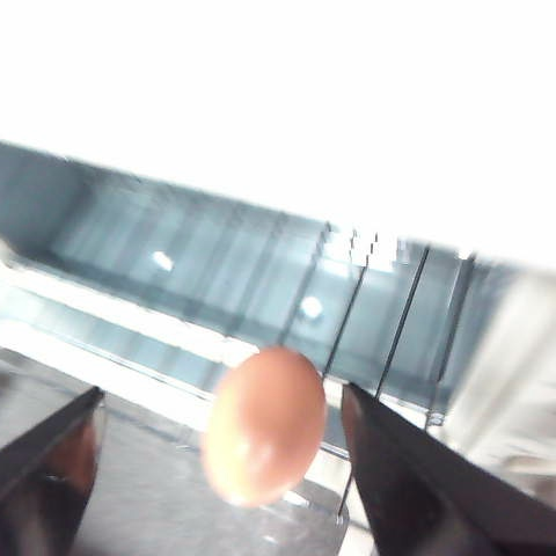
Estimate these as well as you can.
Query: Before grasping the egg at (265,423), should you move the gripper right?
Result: Yes
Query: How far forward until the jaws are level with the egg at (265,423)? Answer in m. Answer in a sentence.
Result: For the fingertips to be even with the egg at (265,423), the arm must advance 0.054 metres.
